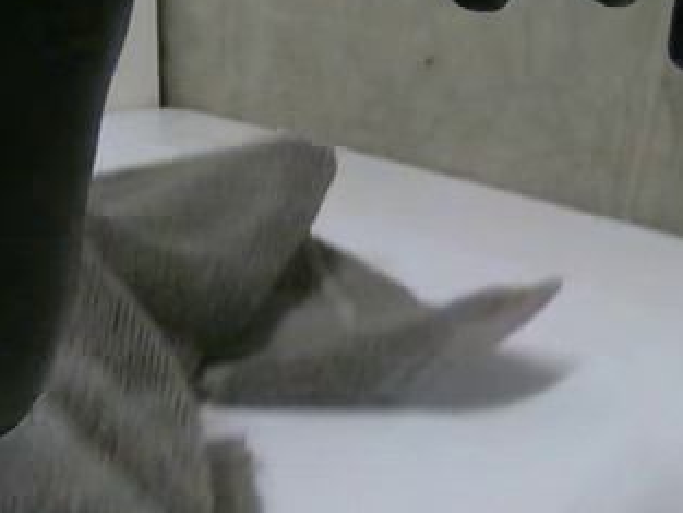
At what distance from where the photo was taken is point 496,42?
73.9 centimetres

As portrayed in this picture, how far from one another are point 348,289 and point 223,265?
7.2cm

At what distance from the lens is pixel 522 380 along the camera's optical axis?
0.413 m

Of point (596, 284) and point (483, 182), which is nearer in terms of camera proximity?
point (596, 284)

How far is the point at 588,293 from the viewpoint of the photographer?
0.536 meters

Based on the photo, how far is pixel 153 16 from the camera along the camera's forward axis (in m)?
0.996

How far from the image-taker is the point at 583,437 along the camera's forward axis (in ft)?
1.195

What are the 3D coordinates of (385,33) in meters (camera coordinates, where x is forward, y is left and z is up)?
(0.815, -0.042, 0.206)

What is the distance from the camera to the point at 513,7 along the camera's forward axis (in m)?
0.720

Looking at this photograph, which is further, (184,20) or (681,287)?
(184,20)

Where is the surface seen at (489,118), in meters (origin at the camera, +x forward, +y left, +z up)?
(0.760, -0.132, 0.121)

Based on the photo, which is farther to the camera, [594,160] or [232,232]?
[594,160]

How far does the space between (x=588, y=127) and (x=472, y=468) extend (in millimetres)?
435

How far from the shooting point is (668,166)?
26.01 inches

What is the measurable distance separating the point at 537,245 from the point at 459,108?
0.202 m

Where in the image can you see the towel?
[81, 433]

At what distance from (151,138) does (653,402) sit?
23.99 inches

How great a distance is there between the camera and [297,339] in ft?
1.315
